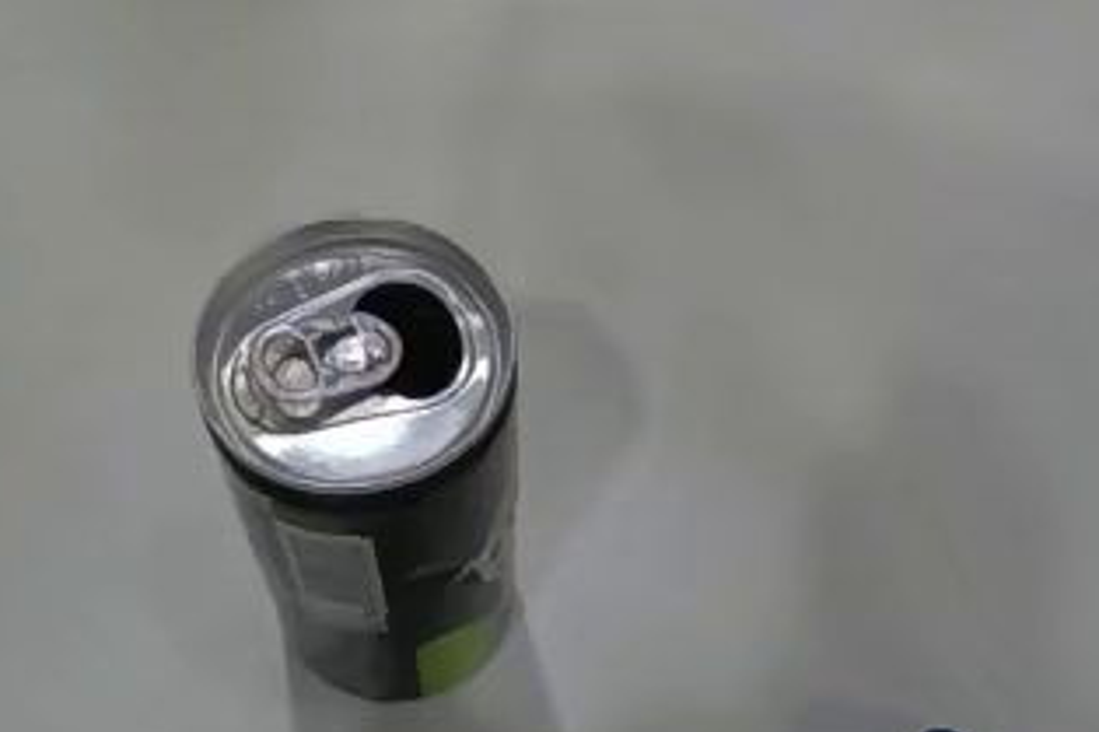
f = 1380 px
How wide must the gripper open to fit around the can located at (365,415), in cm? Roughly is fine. 5 cm
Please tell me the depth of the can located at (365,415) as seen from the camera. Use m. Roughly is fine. 0.22 m
